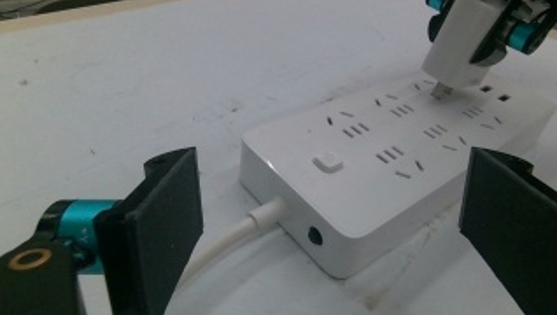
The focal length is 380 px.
[INFO] extra depth of the spot at (x=225, y=196) over the spot at (x=372, y=245): 4.2 centimetres
[INFO] the spot at (x=77, y=189) camera range: 20.0 centimetres
[INFO] estimated 3D distance, the spot at (x=225, y=196) to the spot at (x=550, y=160): 23.3 centimetres
[INFO] farther item, the spot at (x=550, y=160) vs the spot at (x=11, y=177): The spot at (x=550, y=160)
[INFO] the spot at (x=394, y=74) camera distance: 34.7 centimetres
[INFO] depth at the spot at (x=141, y=137): 23.9 centimetres
[INFO] spatial distance the spot at (x=394, y=74) to the spot at (x=11, y=177): 29.9 centimetres
